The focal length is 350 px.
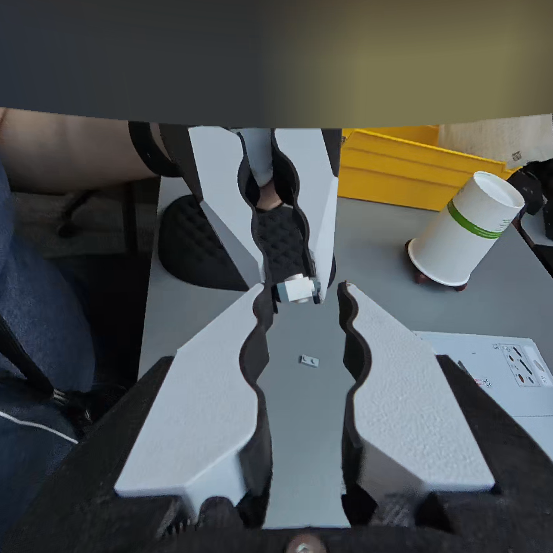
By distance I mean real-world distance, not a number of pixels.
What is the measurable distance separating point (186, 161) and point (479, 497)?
0.587 ft

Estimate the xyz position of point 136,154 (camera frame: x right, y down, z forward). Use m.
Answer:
(-0.118, -0.102, 0.330)

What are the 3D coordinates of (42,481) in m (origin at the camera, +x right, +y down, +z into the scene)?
(-0.142, 0.128, 0.217)

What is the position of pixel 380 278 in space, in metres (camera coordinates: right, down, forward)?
(0.129, 0.005, 0.412)

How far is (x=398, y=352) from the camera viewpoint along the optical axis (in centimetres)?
9.0

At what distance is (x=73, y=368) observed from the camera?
0.844 ft

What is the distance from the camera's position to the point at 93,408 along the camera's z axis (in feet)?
0.811

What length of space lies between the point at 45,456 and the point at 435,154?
1.659 ft

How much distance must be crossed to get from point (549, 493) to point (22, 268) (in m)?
0.305

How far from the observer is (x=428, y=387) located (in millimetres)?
78

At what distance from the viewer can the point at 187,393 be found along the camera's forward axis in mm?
82

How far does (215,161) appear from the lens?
184 millimetres

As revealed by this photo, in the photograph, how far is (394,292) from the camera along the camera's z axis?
1.320ft

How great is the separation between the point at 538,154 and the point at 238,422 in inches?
21.69

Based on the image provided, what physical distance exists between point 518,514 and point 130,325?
1.267 ft

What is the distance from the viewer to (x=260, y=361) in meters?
0.106

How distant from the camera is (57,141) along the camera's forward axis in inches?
13.11
